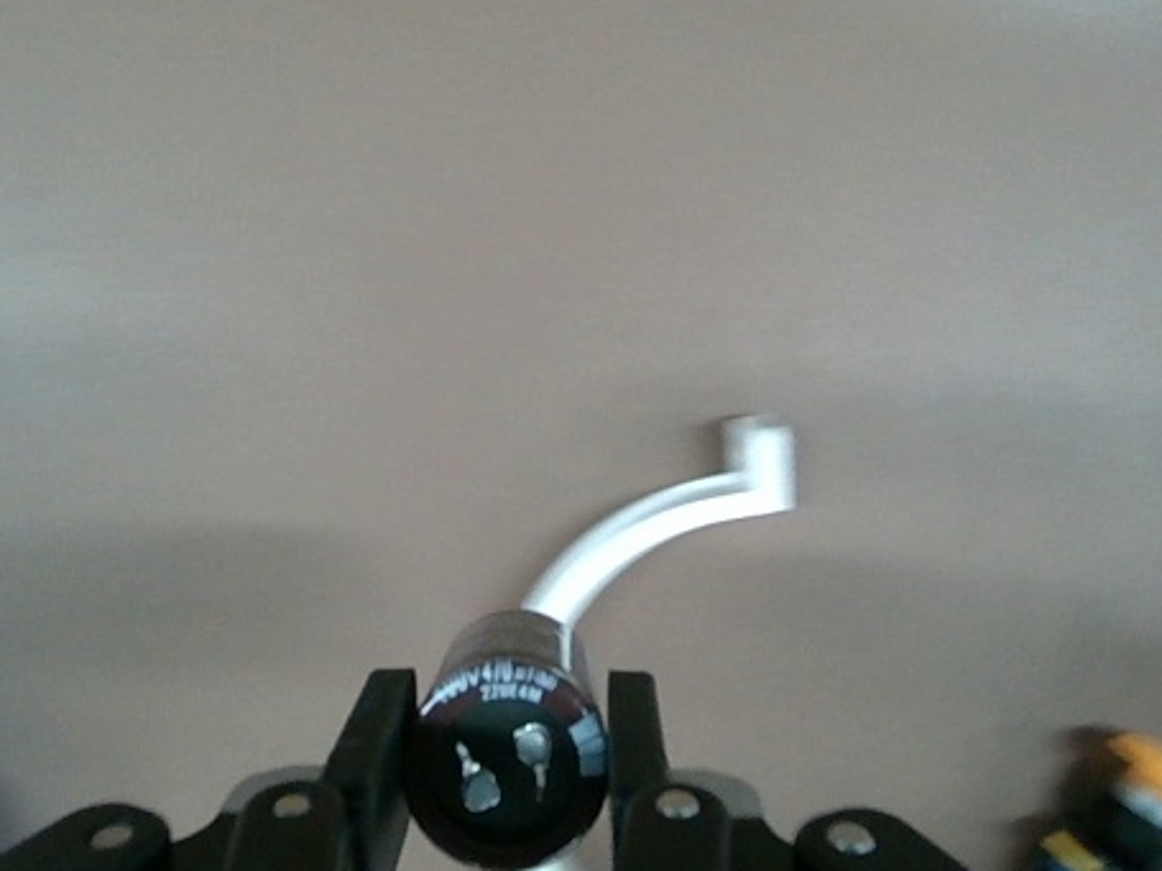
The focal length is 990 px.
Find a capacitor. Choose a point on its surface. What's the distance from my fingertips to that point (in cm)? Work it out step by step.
Where the fingertips would meet: at (507, 763), depth ≈ 16.4 cm
Capacitor: at (506, 749), depth ≈ 14.2 cm
Forward = object depth - fingertip depth = 14.2 - 16.4 = -2.2 cm
Right of the fingertips ≈ 0.1 cm
Down from the fingertips ≈ -1.0 cm
Straight-line distance = sqrt(forward^2 + right^2 + down^2) = sqrt((-2.2)^2 + 0.1^2 + (-1.0)^2) = 2.4 cm
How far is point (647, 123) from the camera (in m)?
0.307
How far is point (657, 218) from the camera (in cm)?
30.8
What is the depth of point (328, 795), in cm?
12.0
